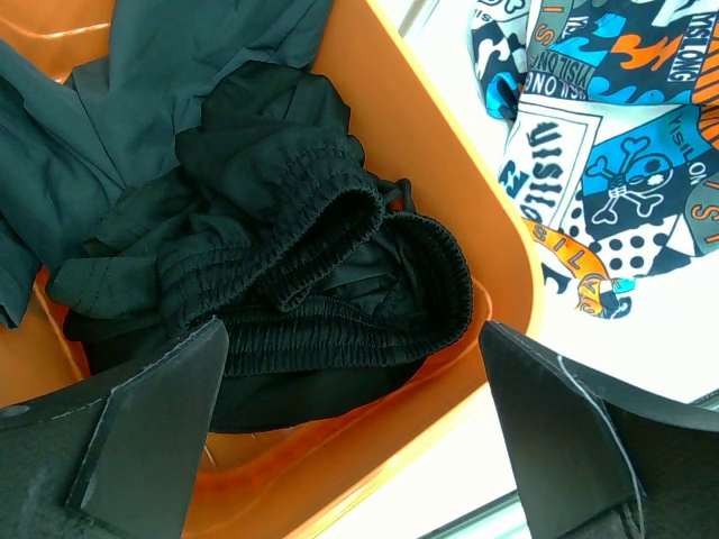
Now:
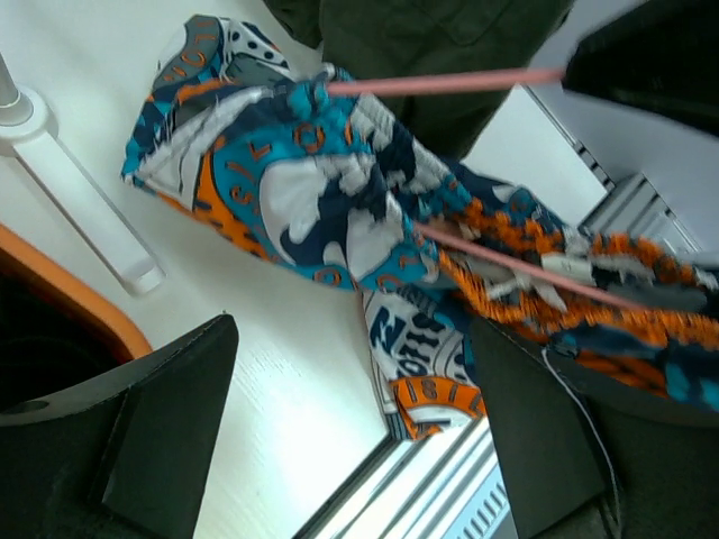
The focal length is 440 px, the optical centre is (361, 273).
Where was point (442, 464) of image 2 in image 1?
hidden
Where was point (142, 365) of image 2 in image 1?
on the gripper
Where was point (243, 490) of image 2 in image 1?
[456, 438]
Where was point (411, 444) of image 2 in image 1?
hidden
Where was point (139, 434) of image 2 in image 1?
on the gripper
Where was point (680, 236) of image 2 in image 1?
out of view
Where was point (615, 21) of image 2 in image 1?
moved
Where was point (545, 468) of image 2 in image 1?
on the gripper
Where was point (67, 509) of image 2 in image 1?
on the gripper
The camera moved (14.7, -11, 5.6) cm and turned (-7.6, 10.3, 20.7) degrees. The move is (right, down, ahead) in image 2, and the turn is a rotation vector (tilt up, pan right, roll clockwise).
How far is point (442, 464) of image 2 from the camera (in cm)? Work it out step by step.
Same point in image 1: hidden, so can't triangulate
Depth ≈ 42.1 cm
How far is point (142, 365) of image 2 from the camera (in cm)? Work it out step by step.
Same point in image 1: it moves with the camera, so can't triangulate
Depth ≈ 9.9 cm
